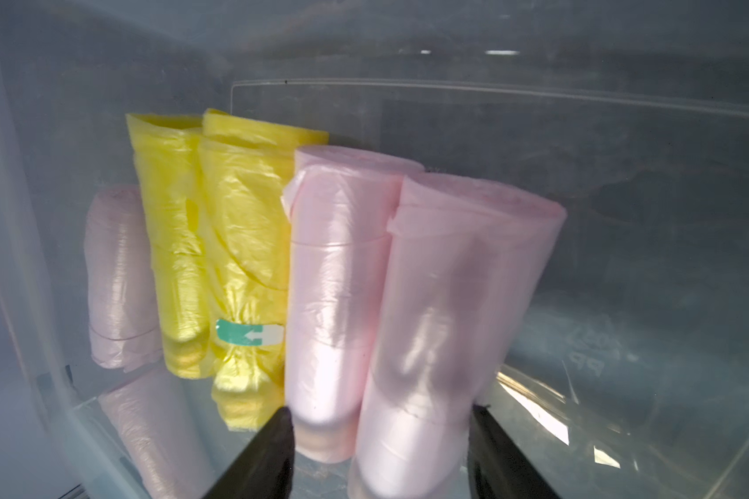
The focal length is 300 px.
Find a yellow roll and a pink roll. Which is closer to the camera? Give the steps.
Yellow roll: pixel (165, 136), depth ~ 12.2 cm
Pink roll: pixel (456, 304), depth ~ 8.1 cm
Compare the depths: 8.1 < 12.2
Closer: pink roll
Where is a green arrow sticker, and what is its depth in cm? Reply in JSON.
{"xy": [235, 333], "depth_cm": 12.5}
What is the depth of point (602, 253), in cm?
9.9
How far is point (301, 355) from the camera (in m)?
0.11
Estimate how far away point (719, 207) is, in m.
0.08
